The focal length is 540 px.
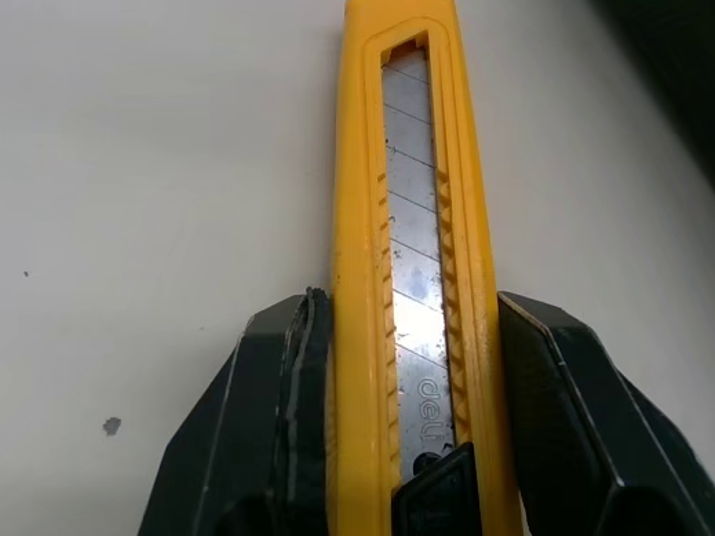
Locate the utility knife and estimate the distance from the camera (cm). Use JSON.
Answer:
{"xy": [413, 303], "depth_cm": 9.4}

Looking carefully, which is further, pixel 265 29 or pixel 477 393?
pixel 265 29

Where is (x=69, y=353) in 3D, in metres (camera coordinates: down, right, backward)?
(0.016, -0.053, -0.102)

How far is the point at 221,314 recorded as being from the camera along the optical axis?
0.337 ft

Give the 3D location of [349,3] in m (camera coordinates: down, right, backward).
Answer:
(-0.060, -0.002, -0.123)

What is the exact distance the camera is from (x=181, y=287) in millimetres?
106

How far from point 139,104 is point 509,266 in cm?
8.8

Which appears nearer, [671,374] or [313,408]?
[313,408]

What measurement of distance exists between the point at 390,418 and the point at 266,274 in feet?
0.124

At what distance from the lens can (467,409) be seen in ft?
0.273

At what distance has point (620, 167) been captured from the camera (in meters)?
0.114

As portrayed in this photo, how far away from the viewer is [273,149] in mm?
115

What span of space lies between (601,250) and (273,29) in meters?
0.088

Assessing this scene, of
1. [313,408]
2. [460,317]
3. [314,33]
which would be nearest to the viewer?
[313,408]

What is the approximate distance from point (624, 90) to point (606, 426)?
9.2 cm

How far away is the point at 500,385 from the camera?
84mm

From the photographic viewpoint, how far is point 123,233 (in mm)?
111

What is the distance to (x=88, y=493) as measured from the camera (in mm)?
92
